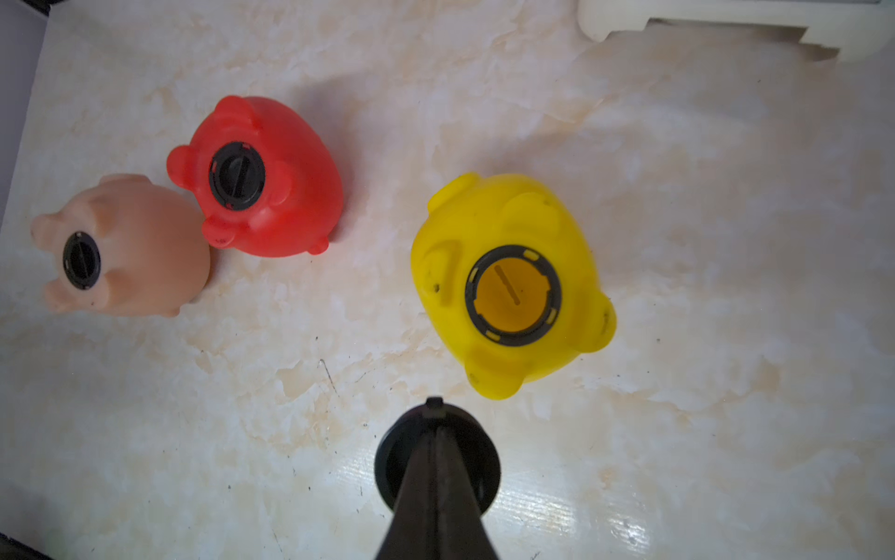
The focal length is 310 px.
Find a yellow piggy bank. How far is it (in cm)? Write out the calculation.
Pixel: (520, 310)
Edges: (455, 180), (555, 370)
Apparent size = sqrt((555 - 455)^2 + (370 - 180)^2) = 215 px
Physical size ≈ 11.1 cm
Depth = focal length * physical size / apparent size = 310 * 11.1 / 215 = 16.0 cm
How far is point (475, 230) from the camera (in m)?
0.158
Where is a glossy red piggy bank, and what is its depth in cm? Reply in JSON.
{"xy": [256, 166], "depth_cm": 21.3}
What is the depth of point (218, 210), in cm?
21.7
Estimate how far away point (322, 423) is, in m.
0.277
